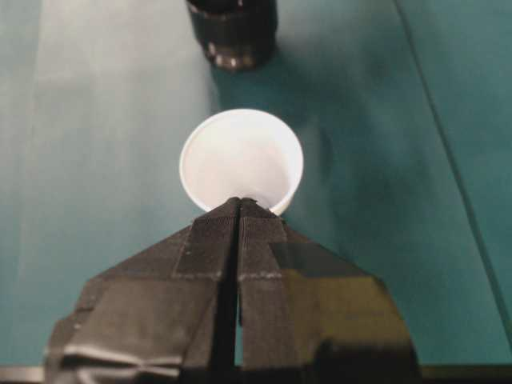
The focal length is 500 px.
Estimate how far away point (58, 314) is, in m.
0.356
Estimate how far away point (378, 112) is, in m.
0.405
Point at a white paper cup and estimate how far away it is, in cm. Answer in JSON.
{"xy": [240, 159], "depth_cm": 36.9}
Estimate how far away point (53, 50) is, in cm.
46.8
